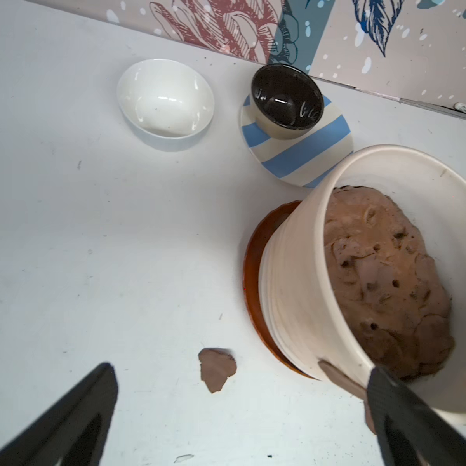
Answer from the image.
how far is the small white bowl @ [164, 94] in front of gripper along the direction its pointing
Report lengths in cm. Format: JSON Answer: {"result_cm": 34.4}
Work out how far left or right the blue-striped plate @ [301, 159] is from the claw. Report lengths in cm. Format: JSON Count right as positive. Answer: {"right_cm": 9.4}
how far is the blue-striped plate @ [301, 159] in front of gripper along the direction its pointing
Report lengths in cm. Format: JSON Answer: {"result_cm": 36.4}
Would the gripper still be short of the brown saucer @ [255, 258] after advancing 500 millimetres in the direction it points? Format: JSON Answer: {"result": false}
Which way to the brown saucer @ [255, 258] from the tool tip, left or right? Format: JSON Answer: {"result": "right"}
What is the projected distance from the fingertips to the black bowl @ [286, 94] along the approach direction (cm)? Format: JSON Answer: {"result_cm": 39.6}
